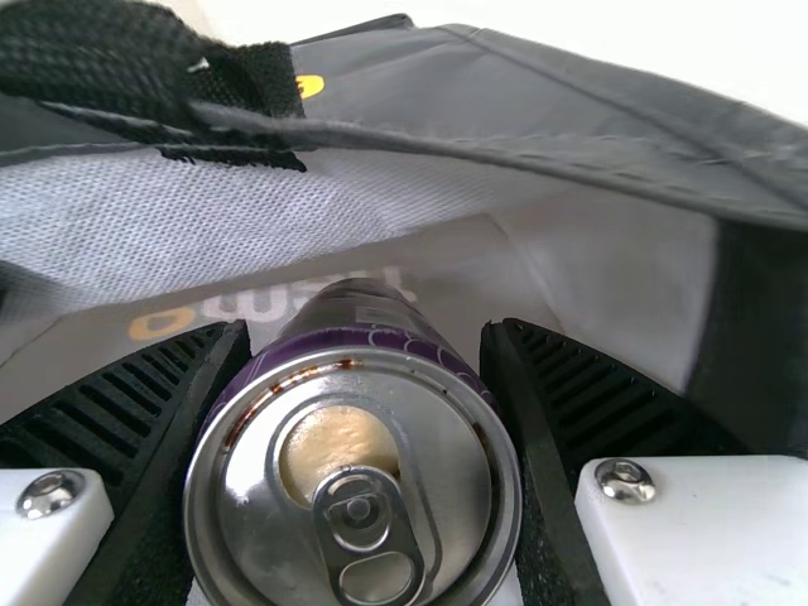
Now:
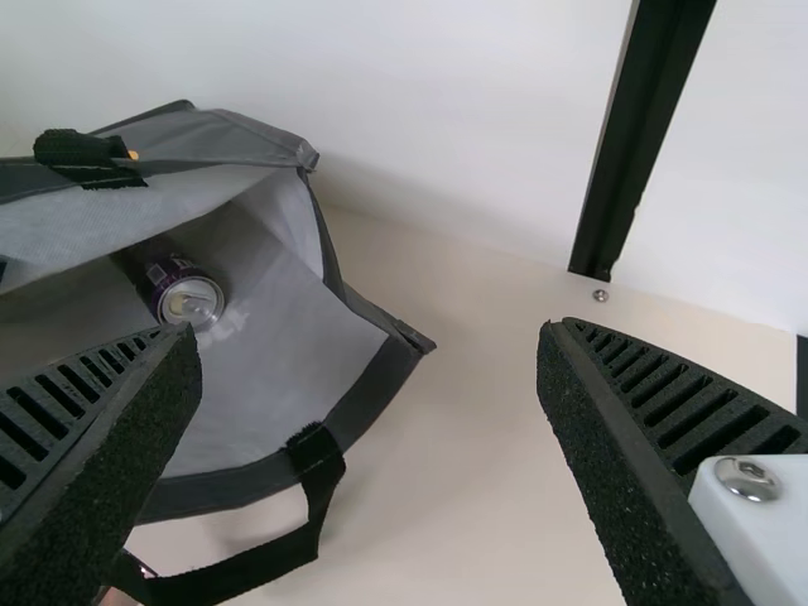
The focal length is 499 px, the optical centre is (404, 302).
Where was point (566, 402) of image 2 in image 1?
on the gripper
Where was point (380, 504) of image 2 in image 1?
out of view
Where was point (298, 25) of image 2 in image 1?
out of view
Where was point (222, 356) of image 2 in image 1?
hidden
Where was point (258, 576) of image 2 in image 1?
out of view
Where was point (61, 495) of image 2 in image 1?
on the gripper
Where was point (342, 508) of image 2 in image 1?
out of view
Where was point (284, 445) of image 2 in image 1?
out of view
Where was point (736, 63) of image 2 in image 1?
out of view
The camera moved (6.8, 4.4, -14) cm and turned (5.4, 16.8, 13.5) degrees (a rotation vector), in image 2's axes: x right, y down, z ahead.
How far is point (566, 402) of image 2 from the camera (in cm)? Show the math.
In image 1: it moves with the camera, so can't triangulate
Estimated depth ≈ 9.9 cm
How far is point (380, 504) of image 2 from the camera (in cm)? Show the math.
In image 1: out of view, so can't triangulate
Estimated depth ≈ 36.0 cm
